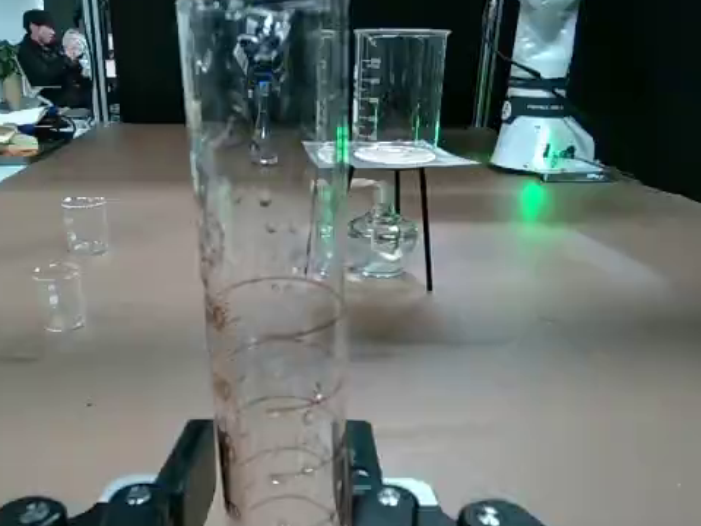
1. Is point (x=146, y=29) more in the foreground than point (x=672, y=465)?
No
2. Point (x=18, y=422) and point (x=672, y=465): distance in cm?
Just about 40.7 cm.
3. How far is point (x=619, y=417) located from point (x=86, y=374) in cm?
~37.8 cm
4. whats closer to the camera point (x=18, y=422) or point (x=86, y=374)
Going with point (x=18, y=422).
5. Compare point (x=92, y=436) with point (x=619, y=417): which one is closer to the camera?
Point (x=92, y=436), I think.
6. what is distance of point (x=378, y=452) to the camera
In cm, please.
Close to 34.7 cm.
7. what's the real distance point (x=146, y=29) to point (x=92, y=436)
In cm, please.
Roughly 146.6 cm in a straight line.
